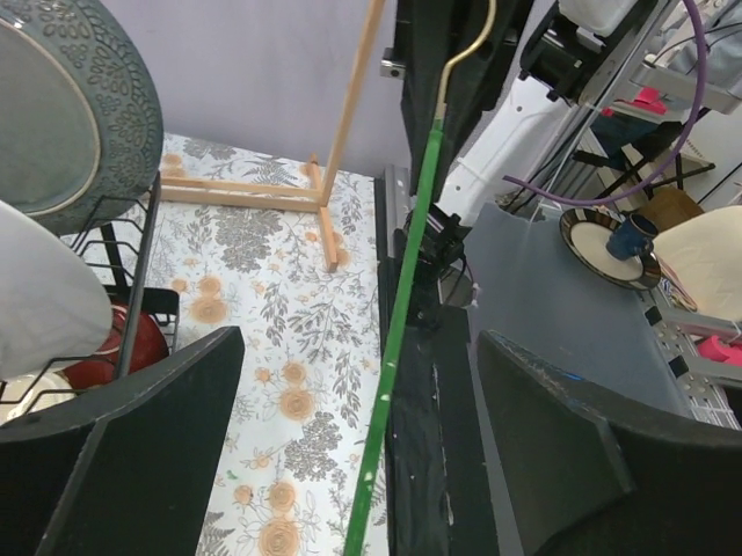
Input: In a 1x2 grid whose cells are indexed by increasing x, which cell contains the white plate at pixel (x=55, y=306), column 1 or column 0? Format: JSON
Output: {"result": "column 0"}
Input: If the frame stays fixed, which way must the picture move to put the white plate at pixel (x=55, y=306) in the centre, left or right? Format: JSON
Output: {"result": "right"}
